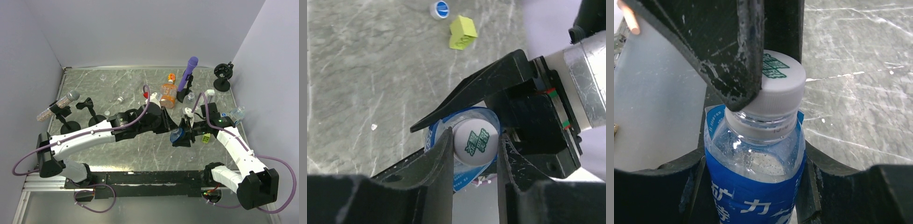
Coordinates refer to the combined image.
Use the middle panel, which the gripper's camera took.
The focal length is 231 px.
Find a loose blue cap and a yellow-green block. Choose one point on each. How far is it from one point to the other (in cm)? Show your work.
Loose blue cap: at (439, 9), depth ≈ 39.3 cm
Yellow-green block: at (462, 30), depth ≈ 40.3 cm
Offset across the image ≈ 5.0 cm
Depth offset = 40.3 - 39.3 = 1.0 cm
Straight-line distance = sqrt(offset across the image^2 + depth offset^2) = sqrt(5.0^2 + 1.0^2) = 5.1 cm
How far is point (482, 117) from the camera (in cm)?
16.8
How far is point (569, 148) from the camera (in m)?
0.16
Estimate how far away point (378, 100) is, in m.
0.35
